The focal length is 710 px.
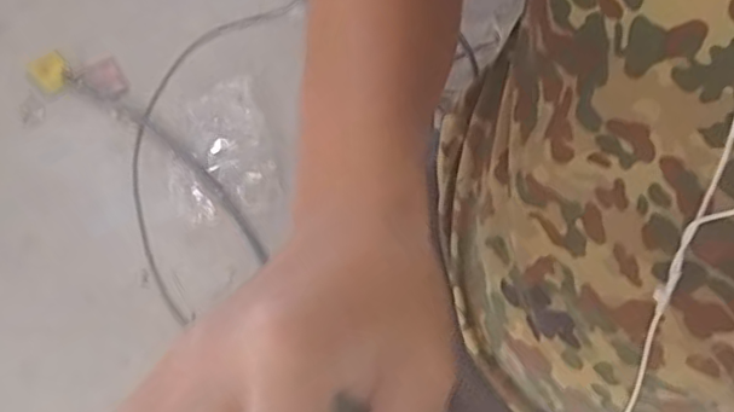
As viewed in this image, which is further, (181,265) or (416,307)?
(181,265)

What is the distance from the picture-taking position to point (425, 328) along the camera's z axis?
0.744 ft

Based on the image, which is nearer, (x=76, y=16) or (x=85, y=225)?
(x=85, y=225)

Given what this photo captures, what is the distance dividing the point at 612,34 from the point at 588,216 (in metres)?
0.092

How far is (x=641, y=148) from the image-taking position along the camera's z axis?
291 mm

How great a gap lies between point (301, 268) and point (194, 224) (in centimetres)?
126.7

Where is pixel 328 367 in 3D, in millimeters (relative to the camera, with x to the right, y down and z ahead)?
(-11, 46, 201)

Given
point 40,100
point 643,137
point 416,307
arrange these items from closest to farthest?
point 416,307 → point 643,137 → point 40,100

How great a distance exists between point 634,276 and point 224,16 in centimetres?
158.8

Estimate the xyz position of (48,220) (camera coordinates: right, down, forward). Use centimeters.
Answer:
(-62.3, 2.9, 143.9)

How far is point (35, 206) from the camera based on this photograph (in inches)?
57.39

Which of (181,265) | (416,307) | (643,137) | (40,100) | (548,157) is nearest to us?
(416,307)

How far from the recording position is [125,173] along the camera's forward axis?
1.486m

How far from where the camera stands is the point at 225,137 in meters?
1.528

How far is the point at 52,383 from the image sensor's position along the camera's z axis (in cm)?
130.4

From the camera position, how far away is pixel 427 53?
360 millimetres

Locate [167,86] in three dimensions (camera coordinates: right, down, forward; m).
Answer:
(-0.437, -0.263, 1.600)

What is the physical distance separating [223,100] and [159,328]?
20.08 inches

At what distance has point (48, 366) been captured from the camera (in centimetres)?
131.3

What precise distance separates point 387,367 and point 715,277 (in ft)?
0.528

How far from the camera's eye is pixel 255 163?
4.932 ft

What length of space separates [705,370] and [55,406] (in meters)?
1.226

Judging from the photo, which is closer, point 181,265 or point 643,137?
point 643,137
